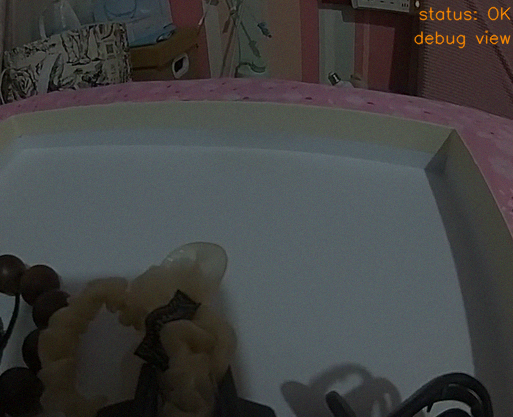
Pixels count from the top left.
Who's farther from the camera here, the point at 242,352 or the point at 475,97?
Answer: the point at 475,97
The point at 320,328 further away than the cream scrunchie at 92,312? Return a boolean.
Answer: true
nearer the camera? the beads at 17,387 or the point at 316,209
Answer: the beads at 17,387
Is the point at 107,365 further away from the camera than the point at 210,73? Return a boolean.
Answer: false
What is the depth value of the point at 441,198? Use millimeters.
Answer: around 218 millimeters
